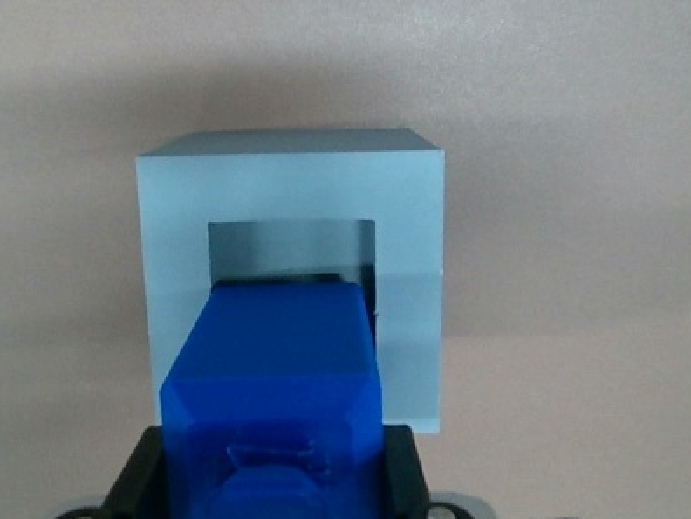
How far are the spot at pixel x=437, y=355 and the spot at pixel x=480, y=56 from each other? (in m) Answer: 0.126 m
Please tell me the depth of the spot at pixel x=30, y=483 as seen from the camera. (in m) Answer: 0.304 m
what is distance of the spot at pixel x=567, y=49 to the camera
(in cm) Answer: 26.7 cm
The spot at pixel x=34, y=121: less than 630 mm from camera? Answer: Yes
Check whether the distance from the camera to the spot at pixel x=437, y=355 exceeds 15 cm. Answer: Yes
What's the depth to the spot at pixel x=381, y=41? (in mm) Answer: 263 mm
